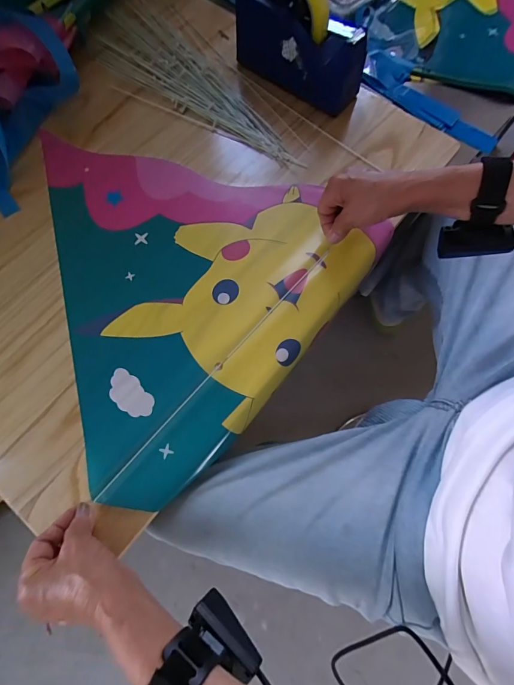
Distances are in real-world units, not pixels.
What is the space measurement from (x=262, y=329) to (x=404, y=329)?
2.019 ft

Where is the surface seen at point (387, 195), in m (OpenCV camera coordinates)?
(0.136, -0.153, 0.356)

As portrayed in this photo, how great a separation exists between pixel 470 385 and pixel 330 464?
0.633ft

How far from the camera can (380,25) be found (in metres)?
0.62

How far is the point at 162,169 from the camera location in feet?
1.66

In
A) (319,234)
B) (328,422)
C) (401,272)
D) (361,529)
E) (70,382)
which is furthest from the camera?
(328,422)

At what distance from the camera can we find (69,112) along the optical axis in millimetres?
536

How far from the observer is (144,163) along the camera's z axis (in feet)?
1.67

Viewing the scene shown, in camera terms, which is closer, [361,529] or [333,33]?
[361,529]

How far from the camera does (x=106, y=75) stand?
22.14 inches

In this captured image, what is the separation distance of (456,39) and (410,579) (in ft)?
2.75

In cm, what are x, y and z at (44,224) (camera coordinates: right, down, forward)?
(-29.9, -16.6, 48.2)

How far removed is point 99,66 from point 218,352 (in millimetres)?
524

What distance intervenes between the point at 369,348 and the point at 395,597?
0.68 m

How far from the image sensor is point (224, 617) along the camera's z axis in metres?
0.31

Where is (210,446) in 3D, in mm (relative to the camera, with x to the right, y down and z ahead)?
(-56, 125, 413)

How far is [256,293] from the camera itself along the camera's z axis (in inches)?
18.03

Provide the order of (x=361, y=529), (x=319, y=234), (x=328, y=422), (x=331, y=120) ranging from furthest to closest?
(x=328, y=422), (x=331, y=120), (x=319, y=234), (x=361, y=529)

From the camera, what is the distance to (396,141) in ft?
1.69

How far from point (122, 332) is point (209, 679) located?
352mm

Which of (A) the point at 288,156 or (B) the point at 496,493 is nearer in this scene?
(B) the point at 496,493

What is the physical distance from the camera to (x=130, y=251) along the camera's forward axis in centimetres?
48.1

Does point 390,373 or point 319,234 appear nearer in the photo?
point 319,234
